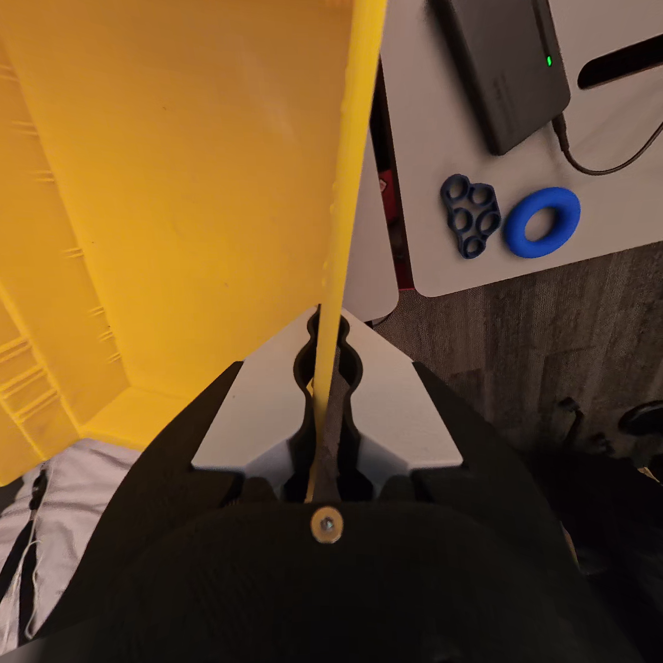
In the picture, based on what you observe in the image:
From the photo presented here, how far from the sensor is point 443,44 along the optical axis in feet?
0.713

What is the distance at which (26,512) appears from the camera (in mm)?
466

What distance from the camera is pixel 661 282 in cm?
103.5

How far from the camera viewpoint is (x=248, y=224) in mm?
159

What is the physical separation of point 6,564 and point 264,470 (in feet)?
2.274

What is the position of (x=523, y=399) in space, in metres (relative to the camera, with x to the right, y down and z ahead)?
(0.945, 0.335, 1.368)

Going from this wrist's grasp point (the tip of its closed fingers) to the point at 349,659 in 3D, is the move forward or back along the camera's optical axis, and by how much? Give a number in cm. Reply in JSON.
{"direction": "back", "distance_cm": 11.6}

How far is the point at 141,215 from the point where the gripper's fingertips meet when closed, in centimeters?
12.7

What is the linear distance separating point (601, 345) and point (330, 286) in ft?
5.230

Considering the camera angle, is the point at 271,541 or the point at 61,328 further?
the point at 61,328

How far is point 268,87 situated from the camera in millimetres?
126

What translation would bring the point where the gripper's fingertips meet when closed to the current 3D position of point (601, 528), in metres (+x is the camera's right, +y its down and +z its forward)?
(0.871, 0.649, 0.742)

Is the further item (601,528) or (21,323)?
(601,528)

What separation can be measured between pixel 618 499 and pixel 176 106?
4.687 ft

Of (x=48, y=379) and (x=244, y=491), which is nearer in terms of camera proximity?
(x=244, y=491)

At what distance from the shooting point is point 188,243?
171mm

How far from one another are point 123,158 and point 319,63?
0.116 m

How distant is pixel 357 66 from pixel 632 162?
35.2 centimetres

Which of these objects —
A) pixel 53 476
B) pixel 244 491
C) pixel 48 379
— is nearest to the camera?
pixel 244 491

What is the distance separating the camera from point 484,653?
0.123ft

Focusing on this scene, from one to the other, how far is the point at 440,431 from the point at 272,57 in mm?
161

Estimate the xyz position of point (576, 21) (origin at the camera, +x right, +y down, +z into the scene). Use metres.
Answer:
(0.185, -0.234, 0.210)

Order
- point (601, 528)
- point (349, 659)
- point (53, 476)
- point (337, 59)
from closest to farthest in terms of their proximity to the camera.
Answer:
point (349, 659) < point (337, 59) < point (53, 476) < point (601, 528)

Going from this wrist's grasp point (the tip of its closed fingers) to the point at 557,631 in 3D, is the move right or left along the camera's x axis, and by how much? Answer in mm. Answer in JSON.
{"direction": "right", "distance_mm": 33}

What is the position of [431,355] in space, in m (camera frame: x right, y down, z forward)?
(0.441, 0.108, 1.230)

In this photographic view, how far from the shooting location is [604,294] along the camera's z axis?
1.064 metres

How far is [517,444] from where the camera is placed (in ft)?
5.132
